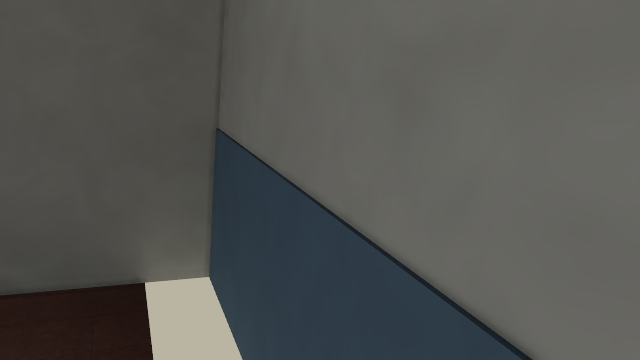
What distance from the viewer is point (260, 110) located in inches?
92.22

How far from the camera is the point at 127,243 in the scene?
327.4 cm

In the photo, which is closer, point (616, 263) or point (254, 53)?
point (616, 263)

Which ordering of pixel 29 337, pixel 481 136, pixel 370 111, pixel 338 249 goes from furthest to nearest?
pixel 29 337 > pixel 338 249 > pixel 370 111 > pixel 481 136

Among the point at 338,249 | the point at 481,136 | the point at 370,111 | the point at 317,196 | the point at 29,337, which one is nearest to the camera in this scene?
the point at 481,136

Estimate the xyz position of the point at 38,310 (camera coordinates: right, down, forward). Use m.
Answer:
(-1.823, 0.845, 2.900)

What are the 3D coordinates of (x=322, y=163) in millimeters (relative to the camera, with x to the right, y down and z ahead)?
(9, -60, 1628)

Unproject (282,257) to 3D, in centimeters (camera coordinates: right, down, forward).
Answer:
(-16.5, 34.1, 197.0)

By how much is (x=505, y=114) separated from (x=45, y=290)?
3.339m

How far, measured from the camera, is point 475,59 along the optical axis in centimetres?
92.7

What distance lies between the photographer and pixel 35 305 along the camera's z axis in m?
2.953

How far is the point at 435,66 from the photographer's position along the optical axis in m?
1.045

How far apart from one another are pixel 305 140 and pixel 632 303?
128.5 centimetres

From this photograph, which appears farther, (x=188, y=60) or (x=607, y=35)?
(x=188, y=60)

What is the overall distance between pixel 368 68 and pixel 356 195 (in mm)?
386

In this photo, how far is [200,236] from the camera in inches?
137.07

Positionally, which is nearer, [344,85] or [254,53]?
[344,85]

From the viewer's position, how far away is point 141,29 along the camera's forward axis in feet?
9.736

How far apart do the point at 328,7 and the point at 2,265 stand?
2824 mm

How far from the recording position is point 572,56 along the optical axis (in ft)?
2.391

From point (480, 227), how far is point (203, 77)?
2.692 metres

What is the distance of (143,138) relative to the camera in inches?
123.62

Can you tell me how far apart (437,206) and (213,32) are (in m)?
2.590
